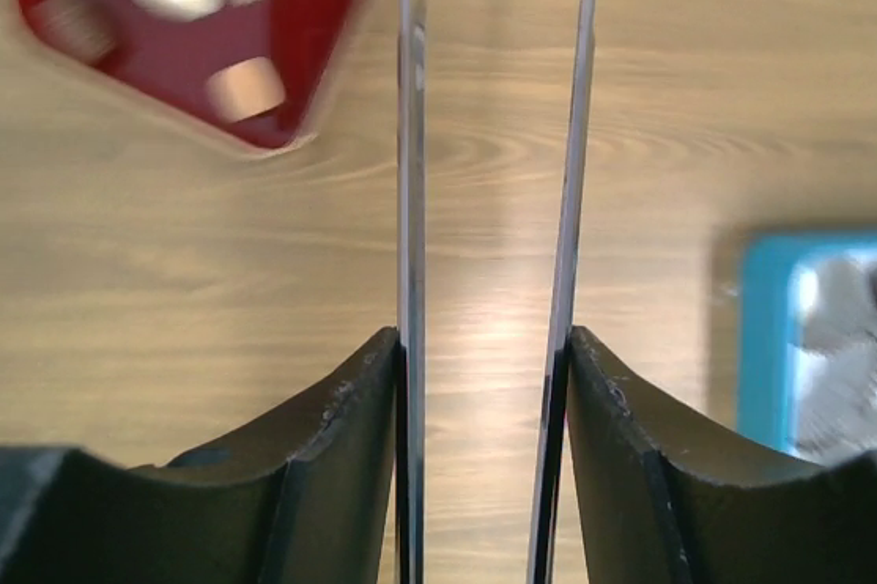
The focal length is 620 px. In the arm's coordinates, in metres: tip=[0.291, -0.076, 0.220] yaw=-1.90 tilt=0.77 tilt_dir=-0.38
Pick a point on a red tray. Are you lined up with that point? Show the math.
Red tray: pixel (167, 60)
Going straight down, the gripper lands at: (469, 256)
Gap right in the picture ≈ -0.165 m
Gap up in the picture ≈ 0.111 m
Picture right, in the arm's axes = (cos(yaw), sin(yaw)) = (cos(-1.90), sin(-1.90)) = (-0.323, -0.946)
Picture up, in the arm's axes = (-sin(yaw), cos(yaw)) = (0.946, -0.323)
Move = gap right × picture right + gap up × picture up = -0.165 × (-0.323, -0.946) + 0.111 × (0.946, -0.323) = (0.158, 0.120) m
Goal = tip + move = (0.291, -0.076) + (0.158, 0.120) = (0.449, 0.044) m
Length of the move = √(0.158² + 0.120²) = 0.198 m
Lined up (within 0.02 m)? 0.198 ≥ 0.02, so no
